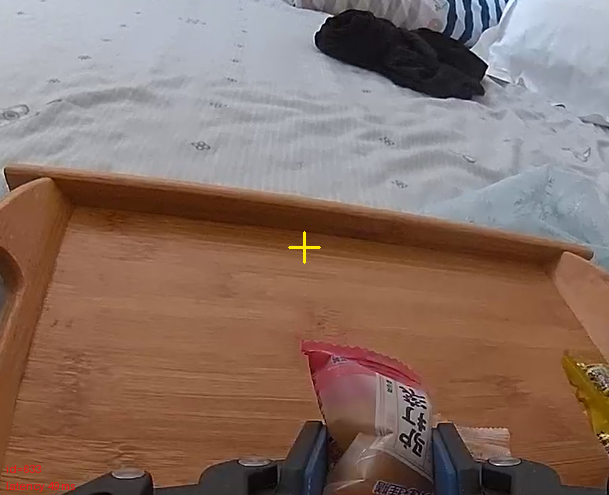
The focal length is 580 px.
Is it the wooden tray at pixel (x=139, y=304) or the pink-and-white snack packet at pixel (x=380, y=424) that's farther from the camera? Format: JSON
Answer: {"estimate": "wooden tray"}
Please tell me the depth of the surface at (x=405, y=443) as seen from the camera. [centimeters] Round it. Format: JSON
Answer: {"estimate_cm": 13}
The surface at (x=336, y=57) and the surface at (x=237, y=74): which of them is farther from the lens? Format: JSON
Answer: {"estimate": "surface at (x=336, y=57)"}
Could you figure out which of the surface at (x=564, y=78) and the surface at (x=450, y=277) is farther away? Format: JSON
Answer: {"estimate": "surface at (x=564, y=78)"}
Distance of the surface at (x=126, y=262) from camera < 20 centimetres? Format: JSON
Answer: {"estimate": false}
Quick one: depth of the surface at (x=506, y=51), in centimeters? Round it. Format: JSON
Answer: {"estimate_cm": 95}
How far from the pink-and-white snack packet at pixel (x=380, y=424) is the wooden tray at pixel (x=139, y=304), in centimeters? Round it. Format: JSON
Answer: {"estimate_cm": 14}
